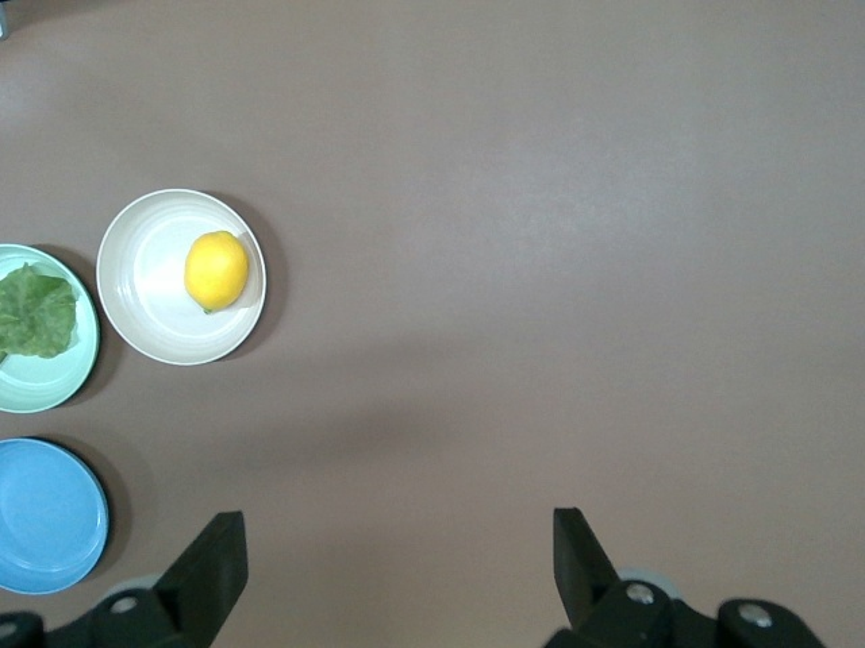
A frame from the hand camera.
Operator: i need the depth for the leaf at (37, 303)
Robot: approximately 0.60 m
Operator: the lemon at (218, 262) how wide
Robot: approximately 0.08 m
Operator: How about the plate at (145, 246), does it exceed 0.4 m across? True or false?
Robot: false
